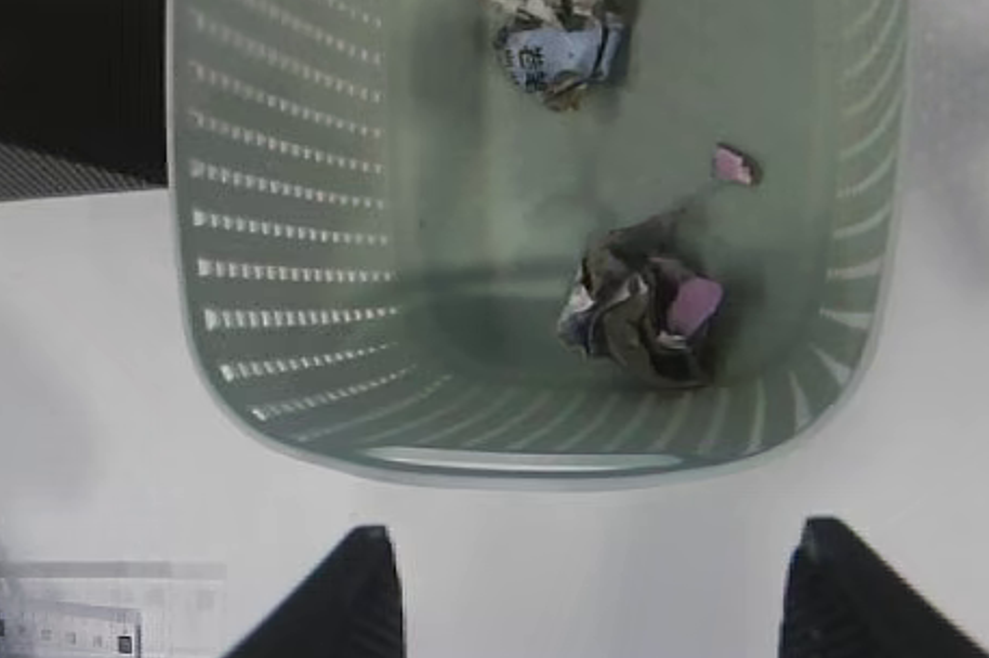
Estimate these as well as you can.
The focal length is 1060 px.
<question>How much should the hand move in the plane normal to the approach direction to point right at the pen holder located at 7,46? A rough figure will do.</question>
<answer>Shift 14 cm to the left and 3 cm up.</answer>
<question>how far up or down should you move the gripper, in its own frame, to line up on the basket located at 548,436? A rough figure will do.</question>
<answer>The TCP, moving up or down in gripper coordinates to center on the basket located at 548,436, needs to go 5 cm down.</answer>
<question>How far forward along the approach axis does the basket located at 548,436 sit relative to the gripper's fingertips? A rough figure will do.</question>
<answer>That'd be 12 cm.</answer>
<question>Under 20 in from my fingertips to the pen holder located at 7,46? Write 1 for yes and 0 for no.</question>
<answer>1</answer>
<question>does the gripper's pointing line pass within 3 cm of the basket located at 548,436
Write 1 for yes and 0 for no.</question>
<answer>0</answer>
